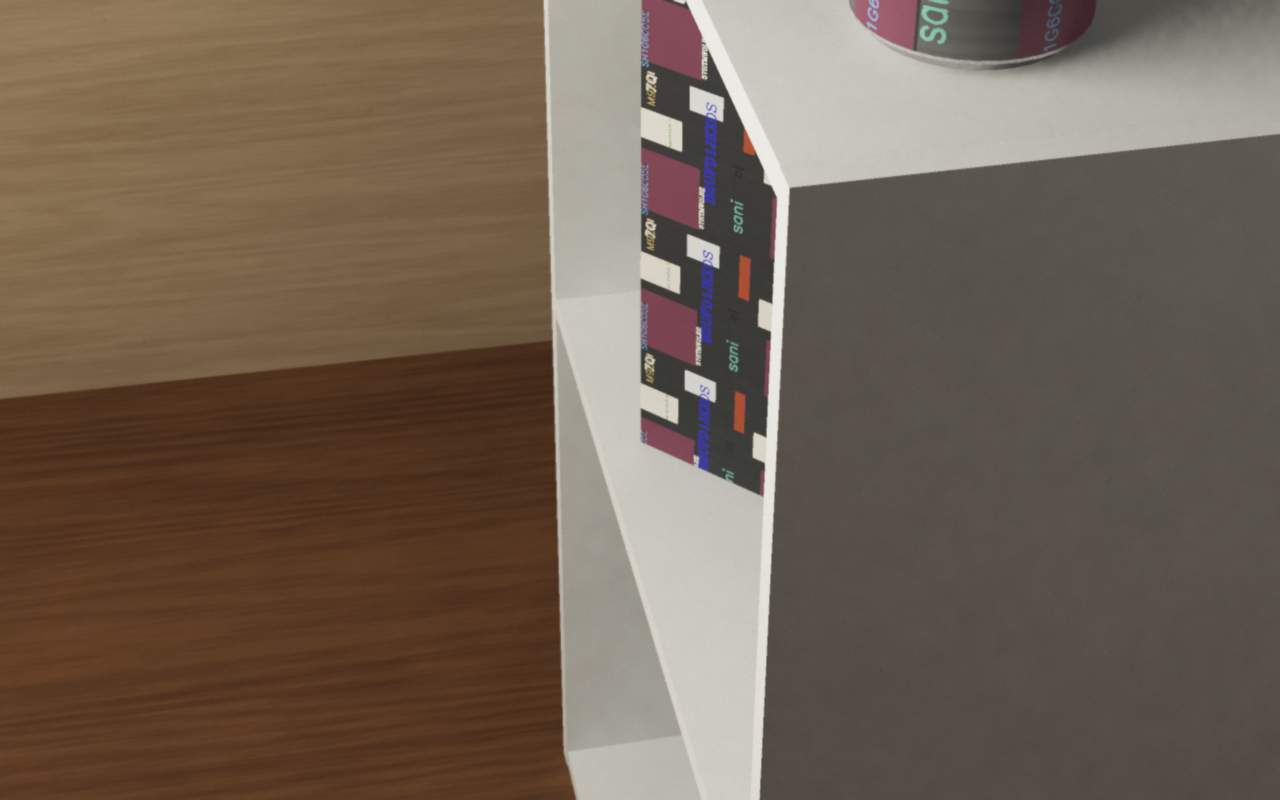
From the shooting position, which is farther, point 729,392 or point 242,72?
point 242,72

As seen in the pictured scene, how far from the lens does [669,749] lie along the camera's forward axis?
1185 mm

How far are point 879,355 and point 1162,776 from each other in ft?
0.678

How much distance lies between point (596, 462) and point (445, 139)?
37.1 cm

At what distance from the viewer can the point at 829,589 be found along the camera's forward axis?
0.639m

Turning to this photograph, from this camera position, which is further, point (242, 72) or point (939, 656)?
point (242, 72)

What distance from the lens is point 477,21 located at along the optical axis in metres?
1.333

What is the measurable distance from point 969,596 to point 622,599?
487mm

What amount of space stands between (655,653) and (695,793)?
0.245 feet

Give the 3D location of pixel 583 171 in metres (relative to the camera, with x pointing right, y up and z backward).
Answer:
(-0.024, 0.096, -0.972)

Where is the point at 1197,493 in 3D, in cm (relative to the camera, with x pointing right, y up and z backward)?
(15.6, -2.6, -64.5)

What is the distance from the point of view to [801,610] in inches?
25.27

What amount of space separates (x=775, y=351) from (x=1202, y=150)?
118 millimetres

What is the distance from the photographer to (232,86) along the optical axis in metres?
1.330

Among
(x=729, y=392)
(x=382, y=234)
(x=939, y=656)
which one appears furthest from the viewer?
(x=382, y=234)

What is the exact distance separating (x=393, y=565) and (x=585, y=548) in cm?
24.0

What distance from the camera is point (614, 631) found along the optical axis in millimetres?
1138

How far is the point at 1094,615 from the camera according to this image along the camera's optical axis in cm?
66.7

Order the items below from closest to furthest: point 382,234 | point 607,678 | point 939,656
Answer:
point 939,656
point 607,678
point 382,234

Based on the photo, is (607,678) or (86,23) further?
(86,23)

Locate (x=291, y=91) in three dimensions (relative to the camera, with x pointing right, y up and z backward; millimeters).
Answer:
(-203, 179, -1339)

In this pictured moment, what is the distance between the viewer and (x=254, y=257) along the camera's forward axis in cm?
140.3

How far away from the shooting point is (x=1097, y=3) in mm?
629
